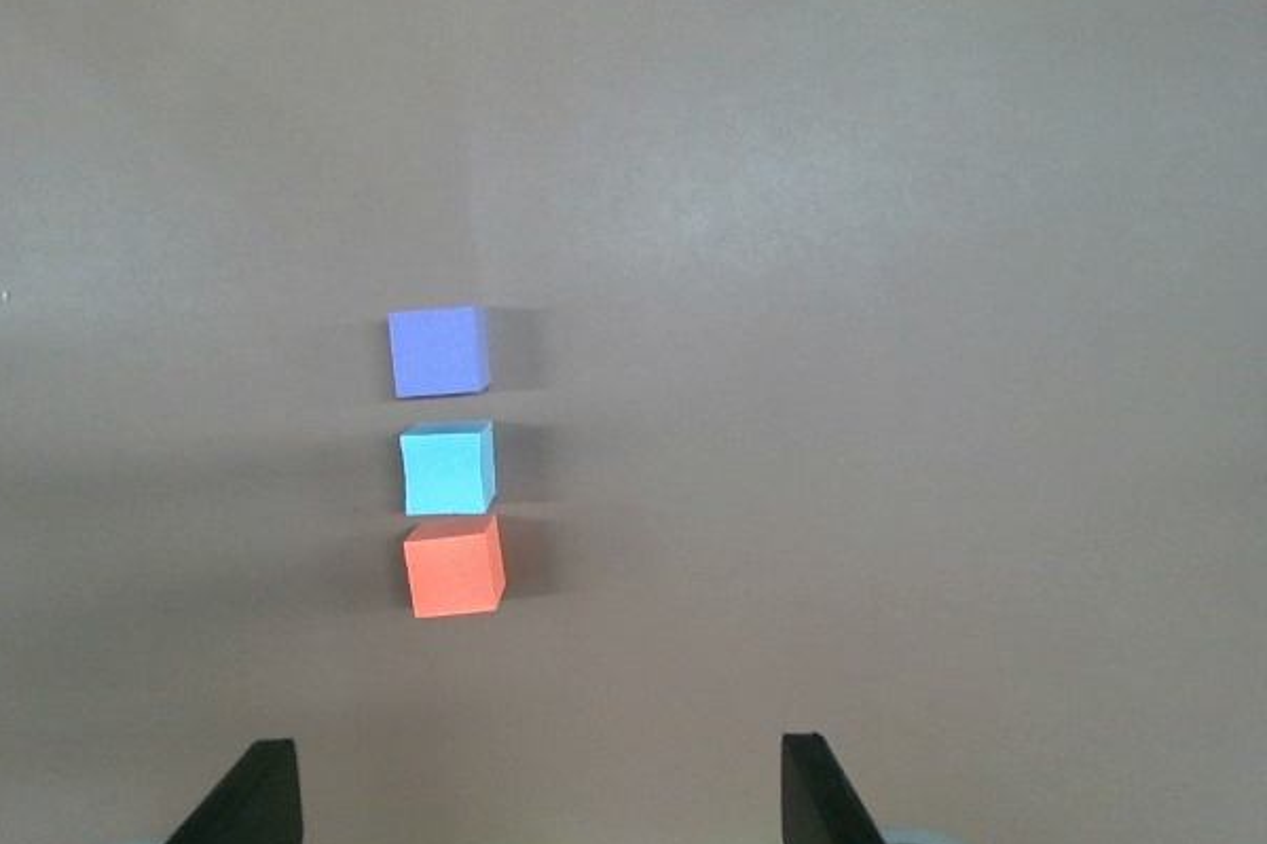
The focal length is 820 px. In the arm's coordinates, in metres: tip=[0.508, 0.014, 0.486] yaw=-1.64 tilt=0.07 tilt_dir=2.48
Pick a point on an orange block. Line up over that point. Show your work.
Orange block: pixel (455, 570)
Where the gripper would land: (599, 421)
Gap right in the picture ≈ -0.104 m
Gap up in the picture ≈ -0.101 m
Picture right, in the arm's axes = (cos(yaw), sin(yaw)) = (cos(-1.64), sin(-1.64)) = (-0.069, -0.998)
Picture up, in the arm's axes = (-sin(yaw), cos(yaw)) = (0.998, -0.069)
Move = gap right × picture right + gap up × picture up = -0.104 × (-0.069, -0.998) + (-0.101) × (0.998, -0.069) = (-0.094, 0.111) m
New position = tip + move = (0.508, 0.014) + (-0.094, 0.111) = (0.414, 0.125) m
Length of the move = √((-0.094)² + 0.111²) = 0.145 m
Lined up before moving (within 0.02 m)? 0.145 ≥ 0.02, so no
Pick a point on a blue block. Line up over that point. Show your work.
Blue block: pixel (436, 341)
Where the gripper would land: (599, 421)
Gap right in the picture ≈ -0.111 m
Gap up in the picture ≈ 0.065 m
Picture right, in the arm's axes = (cos(yaw), sin(yaw)) = (cos(-1.64), sin(-1.64)) = (-0.069, -0.998)
Picture up, in the arm's axes = (-sin(yaw), cos(yaw)) = (0.998, -0.069)
Move = gap right × picture right + gap up × picture up = -0.111 × (-0.069, -0.998) + 0.065 × (0.998, -0.069) = (0.073, 0.106) m
New position = tip + move = (0.508, 0.014) + (0.073, 0.106) = (0.581, 0.120) m
Length of the move = √(0.073² + 0.106²) = 0.129 m
Lined up before moving (within 0.02 m)? 0.129 ≥ 0.02, so no
